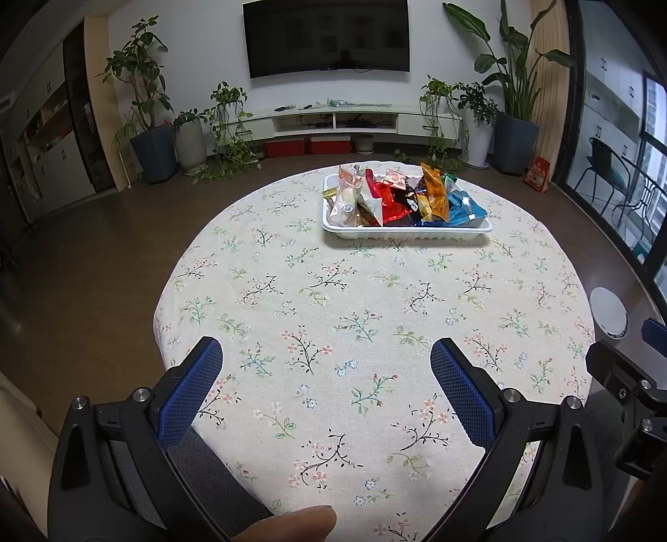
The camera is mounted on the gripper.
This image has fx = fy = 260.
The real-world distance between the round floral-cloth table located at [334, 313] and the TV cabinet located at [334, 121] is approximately 2.152 meters.
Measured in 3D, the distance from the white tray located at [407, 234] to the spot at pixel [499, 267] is 0.148 meters.
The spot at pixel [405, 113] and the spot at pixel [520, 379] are 2.251 meters apart.
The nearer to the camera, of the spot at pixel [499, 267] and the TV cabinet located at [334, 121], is the spot at pixel [499, 267].
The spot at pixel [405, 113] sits 1.847 meters from the camera.
